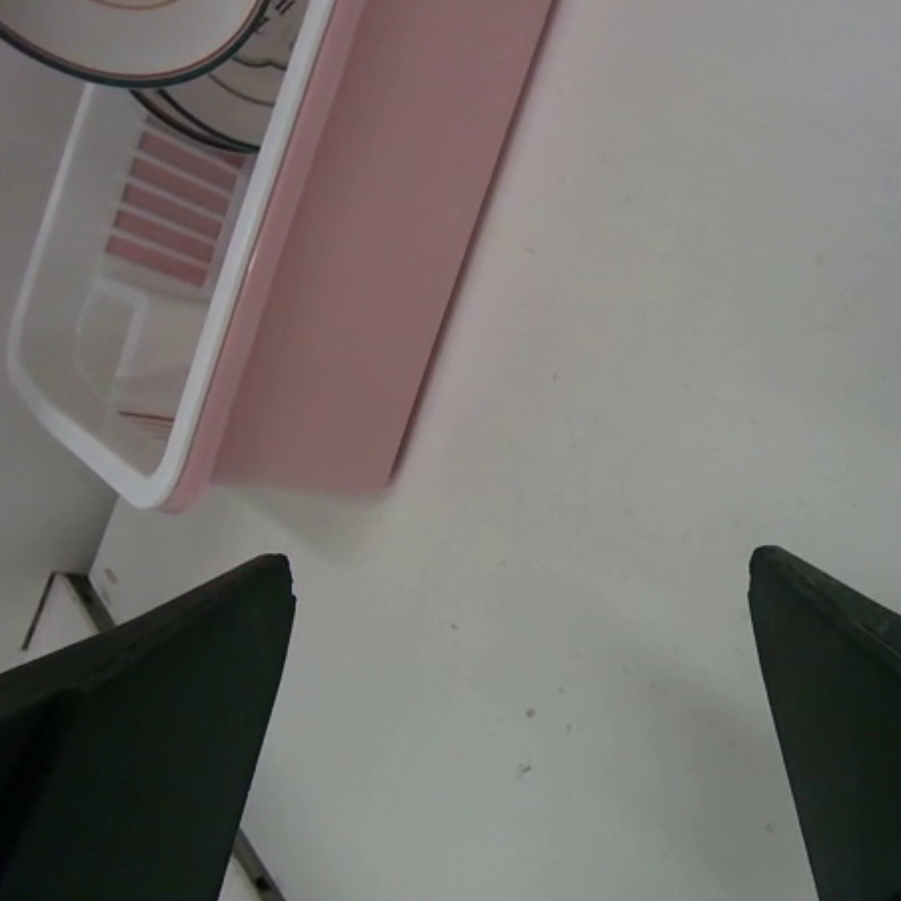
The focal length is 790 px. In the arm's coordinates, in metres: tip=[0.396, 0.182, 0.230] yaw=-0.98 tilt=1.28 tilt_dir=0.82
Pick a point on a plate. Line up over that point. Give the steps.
Plate: at (106, 30)
Spot straight below the gripper: (859, 645)
Gap right in the image ≈ -0.275 m
Gap up in the image ≈ 0.318 m
Image right, in the arm's axes = (cos(yaw), sin(yaw)) = (cos(-0.98), sin(-0.98)) = (0.557, -0.830)
Image up, in the arm's axes = (-sin(yaw), cos(yaw)) = (0.830, 0.557)
Move = gap right · image right + gap up · image up = -0.275 · (0.557, -0.830) + 0.318 · (0.830, 0.557) = (0.111, 0.405) m
Target = tip + move = (0.396, 0.182) + (0.111, 0.405) = (0.507, 0.587) m
Distance to move = √(0.111² + 0.405²) = 0.420 m
Lined up already (within 0.02 m)? 0.420 ≥ 0.02, so no
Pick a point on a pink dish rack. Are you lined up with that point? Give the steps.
Pink dish rack: at (230, 314)
Spot straight below the gripper: (859, 645)
Gap right in the image ≈ -0.212 m
Gap up in the image ≈ 0.152 m
Image right, in the arm's axes = (cos(yaw), sin(yaw)) = (cos(-0.98), sin(-0.98)) = (0.557, -0.830)
Image up, in the arm's axes = (-sin(yaw), cos(yaw)) = (0.830, 0.557)
Move = gap right · image right + gap up · image up = -0.212 · (0.557, -0.830) + 0.152 · (0.830, 0.557) = (0.008, 0.261) m
Target = tip + move = (0.396, 0.182) + (0.008, 0.261) = (0.404, 0.443) m
Distance to move = √(0.008² + 0.261²) = 0.261 m
Lined up (within 0.02 m)? 0.261 ≥ 0.02, so no
